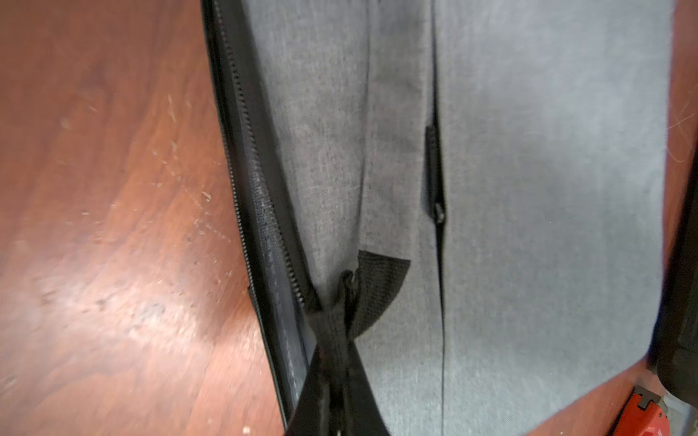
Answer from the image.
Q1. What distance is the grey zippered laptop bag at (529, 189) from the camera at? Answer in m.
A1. 0.137 metres

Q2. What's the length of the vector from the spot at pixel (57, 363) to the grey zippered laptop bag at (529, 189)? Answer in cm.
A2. 23.5 centimetres

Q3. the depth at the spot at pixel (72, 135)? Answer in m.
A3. 0.095 metres

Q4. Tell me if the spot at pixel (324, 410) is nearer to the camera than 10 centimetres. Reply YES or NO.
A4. YES

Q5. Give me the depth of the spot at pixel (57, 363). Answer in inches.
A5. 3.9 inches

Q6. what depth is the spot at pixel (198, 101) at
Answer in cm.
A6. 10.7 centimetres

